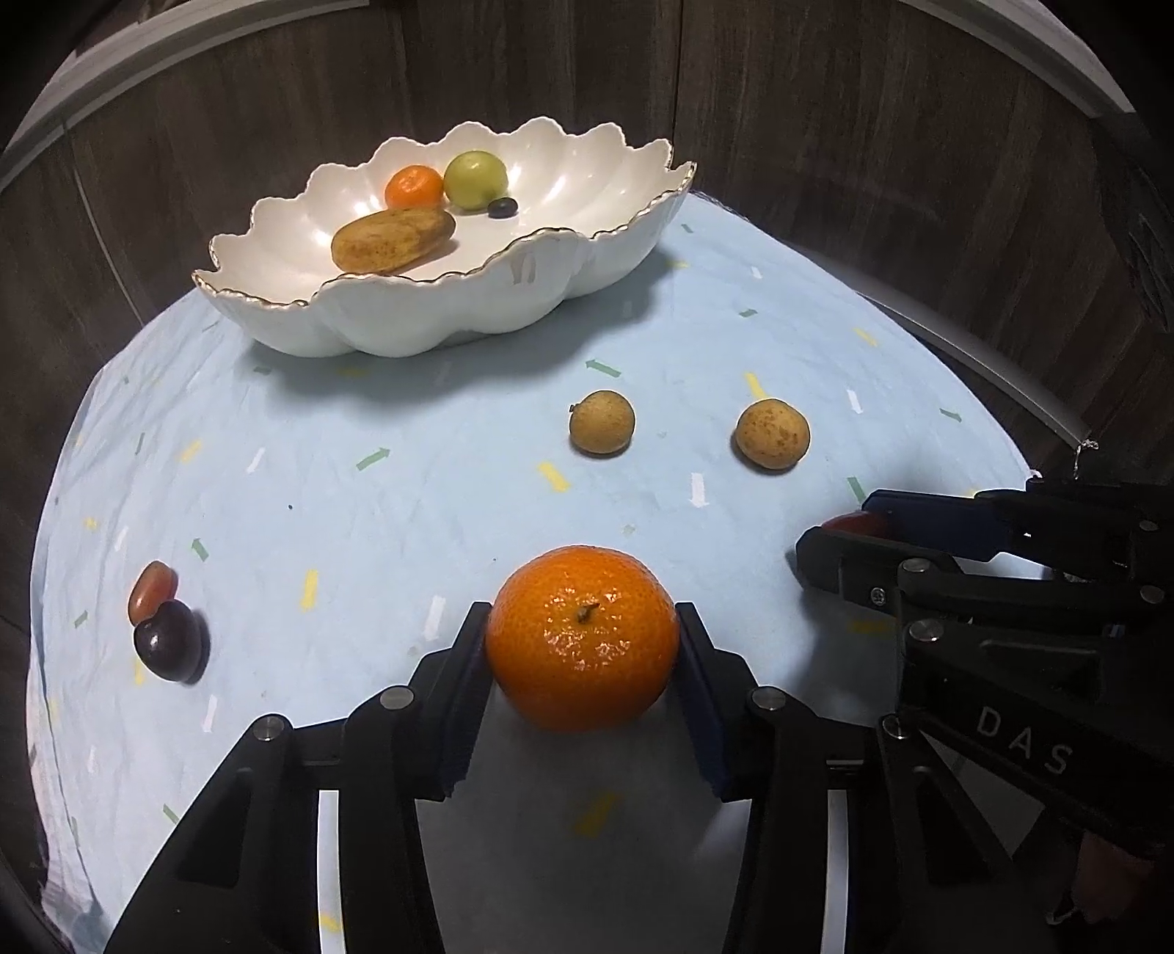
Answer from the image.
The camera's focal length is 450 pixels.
nearer the camera? the green fruit at <476, 178> or the white scalloped bowl
The white scalloped bowl sits closer.

How far are the white scalloped bowl at <455, 323> and the green fruit at <476, 178> from each other (mm)? A rough figure will do.
It's about 188 millimetres.

Given the light blue cloth and the brown oblong fruit at <392, 240>, return the one closer to the camera.
The light blue cloth, it seems.

The big orange — how wide is it in reality (mm)? A rough figure will do.
Just about 44 millimetres.

Depth comparison between the dark berry and the big orange: which is farther?
the dark berry

